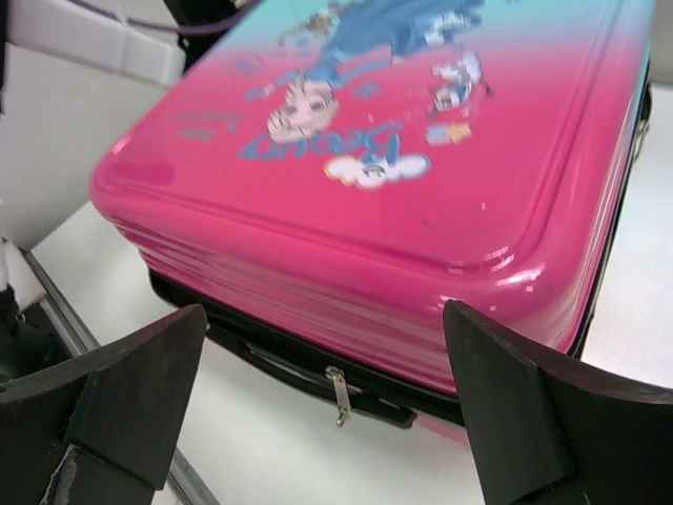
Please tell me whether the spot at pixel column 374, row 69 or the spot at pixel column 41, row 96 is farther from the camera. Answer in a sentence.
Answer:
Checking the spot at pixel column 374, row 69 against the spot at pixel column 41, row 96, the farther from the camera turns out to be the spot at pixel column 41, row 96.
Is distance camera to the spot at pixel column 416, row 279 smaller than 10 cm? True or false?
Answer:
false
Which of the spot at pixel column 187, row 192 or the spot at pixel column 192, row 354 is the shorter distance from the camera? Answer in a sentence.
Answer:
Of the spot at pixel column 192, row 354 and the spot at pixel column 187, row 192, the one nearer the lens is the spot at pixel column 192, row 354.
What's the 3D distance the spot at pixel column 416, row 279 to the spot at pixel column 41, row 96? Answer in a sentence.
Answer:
The vector from the spot at pixel column 416, row 279 to the spot at pixel column 41, row 96 has a length of 74.7 cm.
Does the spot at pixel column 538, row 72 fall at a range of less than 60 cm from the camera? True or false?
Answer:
true
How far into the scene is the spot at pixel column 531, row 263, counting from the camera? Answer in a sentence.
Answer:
The distance between the camera and the spot at pixel column 531, row 263 comes out to 18.0 cm.
